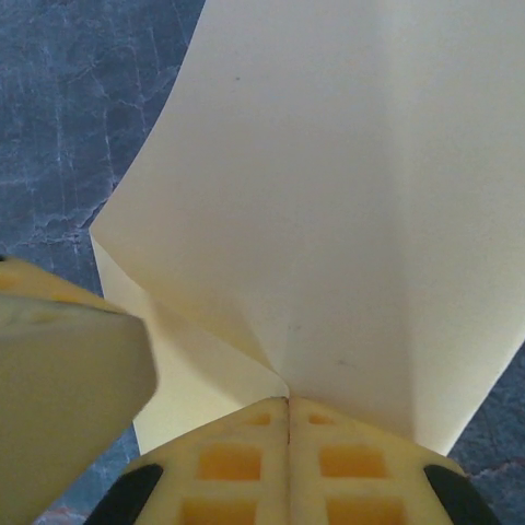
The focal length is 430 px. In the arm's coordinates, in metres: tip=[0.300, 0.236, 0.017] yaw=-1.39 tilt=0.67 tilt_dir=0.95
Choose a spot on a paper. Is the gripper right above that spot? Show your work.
Paper: pixel (366, 186)
Spot straight below the gripper: (296, 418)
Error right in the picture ≈ 0.017 m
Error up in the picture ≈ 0.049 m
Picture right, in the arm's axes = (cos(yaw), sin(yaw)) = (cos(-1.39), sin(-1.39)) = (0.180, -0.984)
Picture up, in the arm's axes = (-sin(yaw), cos(yaw)) = (0.984, 0.180)
Move = error right × picture right + error up × picture up = 0.017 × (0.180, -0.984) + 0.049 × (0.984, 0.180) = (0.051, -0.008) m
New position = tip + move = (0.300, 0.236) + (0.051, -0.008) = (0.351, 0.228) m
Length of the move = √(0.051² + (-0.008)²) = 0.052 m
Lined up (within 0.02 m)? 0.052 ≥ 0.02, so no
